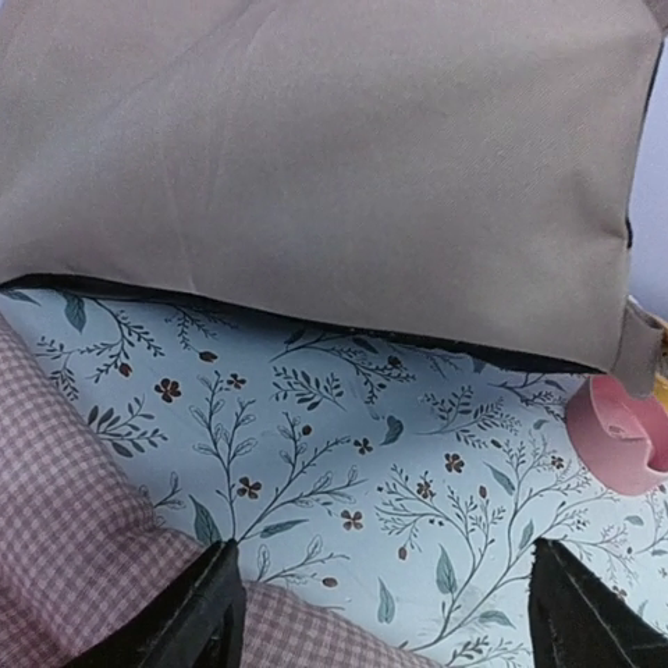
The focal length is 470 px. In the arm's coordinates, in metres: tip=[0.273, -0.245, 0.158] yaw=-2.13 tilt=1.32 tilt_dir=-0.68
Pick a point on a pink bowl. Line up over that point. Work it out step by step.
Pink bowl: at (617, 446)
Going straight down, the gripper lands at: (282, 636)
Offset right in the picture ≈ 0.257 m
Offset up in the picture ≈ 0.164 m
Picture right, in the arm's axes = (cos(yaw), sin(yaw)) = (cos(-2.13), sin(-2.13)) = (-0.531, -0.848)
Picture up, in the arm's axes = (-sin(yaw), cos(yaw)) = (0.848, -0.531)
Move = offset right × picture right + offset up × picture up = 0.257 × (-0.531, -0.848) + 0.164 × (0.848, -0.531) = (0.003, -0.305) m
Target = tip + move = (0.273, -0.245) + (0.003, -0.305) = (0.276, -0.550) m
Distance to move = √(0.003² + (-0.305)²) = 0.305 m
Lined up before the move (within 0.02 m)? 0.305 ≥ 0.02, so no
